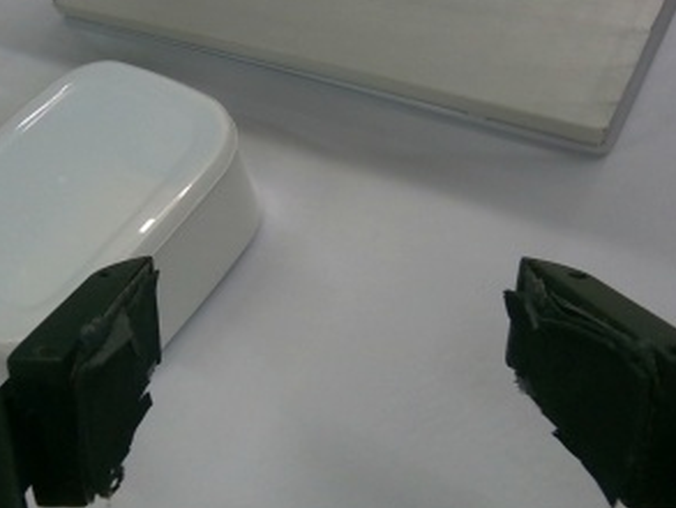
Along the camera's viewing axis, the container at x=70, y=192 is 7.3 in out.
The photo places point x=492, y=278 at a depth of 8.4 in.
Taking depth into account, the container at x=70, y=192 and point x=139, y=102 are 1.9 in apart.
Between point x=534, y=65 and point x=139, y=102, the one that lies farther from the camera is point x=534, y=65.
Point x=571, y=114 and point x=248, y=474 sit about 8.1 in from each other.
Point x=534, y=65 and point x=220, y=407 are 8.5 in apart.
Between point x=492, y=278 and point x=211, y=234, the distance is 4.6 in.
